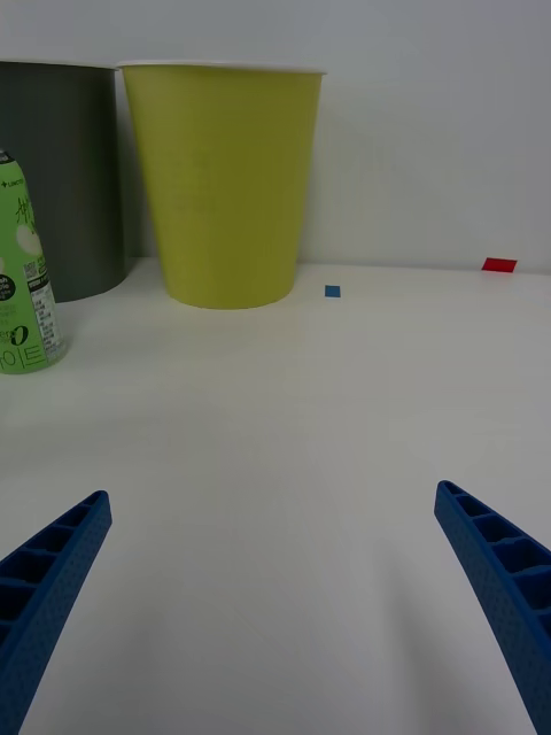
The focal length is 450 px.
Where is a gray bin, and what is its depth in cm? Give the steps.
Position in the image: (63, 133)
Edges: (54, 64), (67, 300)
Size in pixels = √((67 - 54)² + (300 - 64)²) = 236 px
Actual size ≈ 22.7 cm
Distance from the camera = focal length × actual size / size in pixels = 450 × 22.7 / 236 = 43.3 cm
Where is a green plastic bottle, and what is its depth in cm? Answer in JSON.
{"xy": [29, 333], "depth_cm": 36.1}
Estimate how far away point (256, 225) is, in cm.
45.5
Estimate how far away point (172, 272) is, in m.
0.501
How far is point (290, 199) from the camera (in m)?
0.467
